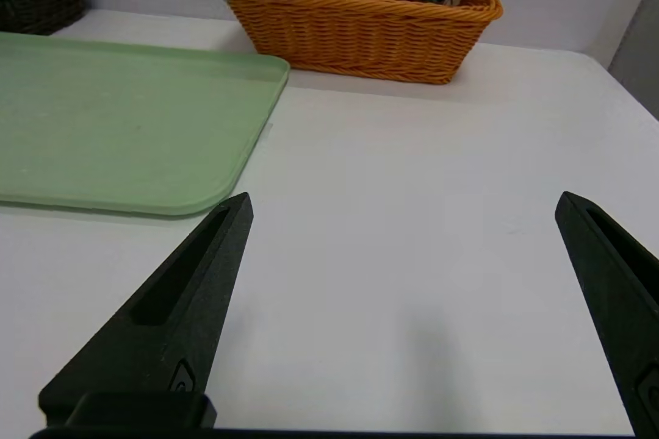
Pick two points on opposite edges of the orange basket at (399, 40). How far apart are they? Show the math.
True span ≈ 23.8 cm
Opposite edges: (252, 42), (475, 42)
Span in pixels = 475 - 252 = 223 px
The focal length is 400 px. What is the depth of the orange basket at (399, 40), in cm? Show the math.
Depth = focal length * true span / span in pixels = 400 * 23.8 / 223 = 42.7 cm
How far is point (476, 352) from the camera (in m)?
0.20
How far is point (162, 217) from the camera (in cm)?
25.7
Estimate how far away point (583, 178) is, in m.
0.32
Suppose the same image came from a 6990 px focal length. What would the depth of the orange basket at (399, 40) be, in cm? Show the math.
Depth = focal length * true span / span in pixels = 6990 * 23.8 / 223 = 746.0 cm
